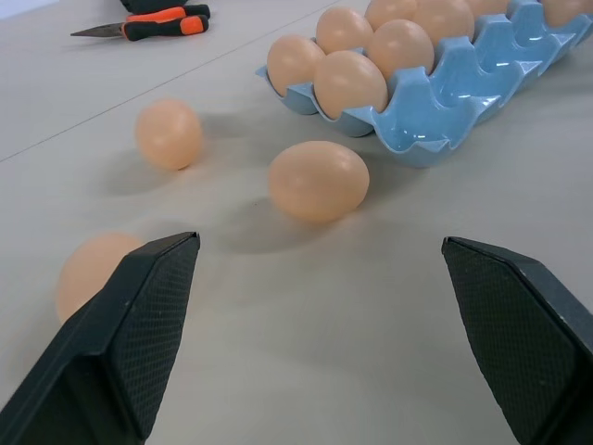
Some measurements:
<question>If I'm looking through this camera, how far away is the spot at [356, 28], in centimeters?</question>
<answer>It's about 23.2 centimeters away.</answer>
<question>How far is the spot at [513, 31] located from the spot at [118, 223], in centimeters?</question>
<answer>The distance is about 28.5 centimeters.</answer>
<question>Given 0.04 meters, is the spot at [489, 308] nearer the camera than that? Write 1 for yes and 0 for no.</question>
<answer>0</answer>
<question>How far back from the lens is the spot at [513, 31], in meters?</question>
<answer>The spot at [513, 31] sits about 0.246 meters away.</answer>
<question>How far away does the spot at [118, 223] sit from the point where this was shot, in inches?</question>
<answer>The camera is 8.1 inches from the spot at [118, 223].</answer>
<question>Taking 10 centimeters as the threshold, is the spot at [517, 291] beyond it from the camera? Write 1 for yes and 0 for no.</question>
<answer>0</answer>
